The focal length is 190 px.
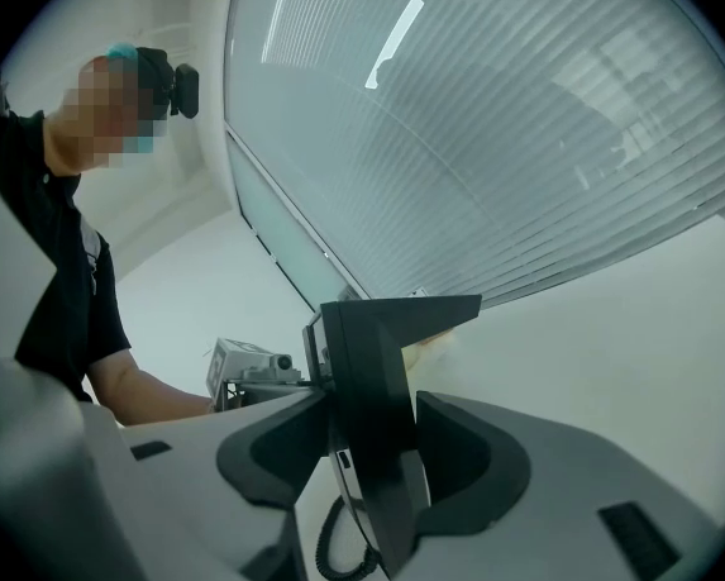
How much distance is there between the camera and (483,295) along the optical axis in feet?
1.44

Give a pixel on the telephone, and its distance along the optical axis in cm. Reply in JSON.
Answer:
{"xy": [367, 363], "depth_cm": 8.5}

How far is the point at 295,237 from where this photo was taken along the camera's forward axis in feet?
3.25

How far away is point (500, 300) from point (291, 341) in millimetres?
1504

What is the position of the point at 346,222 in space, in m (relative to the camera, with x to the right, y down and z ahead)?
(-0.059, -0.242, 0.656)

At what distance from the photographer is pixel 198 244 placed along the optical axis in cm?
147.5

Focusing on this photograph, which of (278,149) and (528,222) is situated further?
(278,149)

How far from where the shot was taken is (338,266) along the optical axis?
814 millimetres

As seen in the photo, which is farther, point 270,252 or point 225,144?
point 270,252

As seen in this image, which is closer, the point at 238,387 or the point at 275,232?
the point at 238,387

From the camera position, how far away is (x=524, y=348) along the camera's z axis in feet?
0.80

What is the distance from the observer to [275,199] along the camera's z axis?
0.91m

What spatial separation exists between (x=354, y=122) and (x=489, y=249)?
0.45 metres

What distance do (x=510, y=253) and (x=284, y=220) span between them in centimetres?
102.2

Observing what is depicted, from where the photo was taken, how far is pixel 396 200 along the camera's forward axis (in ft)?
1.53

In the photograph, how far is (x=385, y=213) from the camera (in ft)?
1.70

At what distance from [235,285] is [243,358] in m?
1.63

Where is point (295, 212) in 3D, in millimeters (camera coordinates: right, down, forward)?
(-307, -359, 817)
